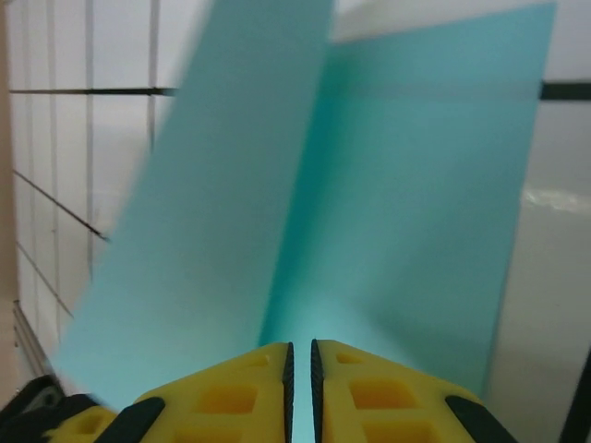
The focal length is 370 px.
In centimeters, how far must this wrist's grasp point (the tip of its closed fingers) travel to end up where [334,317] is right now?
2.5

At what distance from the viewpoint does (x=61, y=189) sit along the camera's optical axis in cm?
33.0

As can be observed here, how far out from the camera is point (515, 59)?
76 millimetres

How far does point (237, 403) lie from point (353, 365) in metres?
0.024

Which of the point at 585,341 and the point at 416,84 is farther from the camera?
the point at 416,84

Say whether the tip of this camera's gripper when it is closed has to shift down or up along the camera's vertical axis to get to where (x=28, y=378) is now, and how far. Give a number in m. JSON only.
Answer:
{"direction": "down", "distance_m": 0.187}

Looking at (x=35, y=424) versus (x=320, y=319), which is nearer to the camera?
(x=320, y=319)

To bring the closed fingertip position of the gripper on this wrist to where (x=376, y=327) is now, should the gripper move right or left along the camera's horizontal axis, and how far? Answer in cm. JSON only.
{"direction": "right", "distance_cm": 2.1}

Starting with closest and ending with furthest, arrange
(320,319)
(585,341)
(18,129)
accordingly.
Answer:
1. (585,341)
2. (320,319)
3. (18,129)

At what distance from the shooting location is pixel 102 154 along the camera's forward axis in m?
0.250

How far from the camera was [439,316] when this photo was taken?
9.3 centimetres

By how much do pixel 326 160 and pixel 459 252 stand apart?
48mm

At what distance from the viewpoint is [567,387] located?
0.075 meters

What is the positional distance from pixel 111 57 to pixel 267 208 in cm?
18.9

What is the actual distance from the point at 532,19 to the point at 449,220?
4.5cm

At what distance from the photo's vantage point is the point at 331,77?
0.362 feet

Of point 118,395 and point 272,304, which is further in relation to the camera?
point 272,304

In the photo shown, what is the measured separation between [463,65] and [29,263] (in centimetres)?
54.8

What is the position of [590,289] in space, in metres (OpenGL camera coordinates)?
(0.058, -0.013, -0.071)

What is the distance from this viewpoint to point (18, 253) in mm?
517

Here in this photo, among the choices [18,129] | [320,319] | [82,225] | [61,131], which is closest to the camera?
[320,319]

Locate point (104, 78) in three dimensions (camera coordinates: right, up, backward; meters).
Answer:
(-0.125, 0.096, -0.237)

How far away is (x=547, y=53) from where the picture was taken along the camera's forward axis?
7.3 cm

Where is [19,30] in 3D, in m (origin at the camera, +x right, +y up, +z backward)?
(-0.302, 0.213, -0.397)

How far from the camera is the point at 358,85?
0.104 metres

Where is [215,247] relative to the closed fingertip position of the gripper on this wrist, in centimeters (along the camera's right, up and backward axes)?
(-2.5, 2.8, -1.3)

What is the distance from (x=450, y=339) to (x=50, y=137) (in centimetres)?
38.9
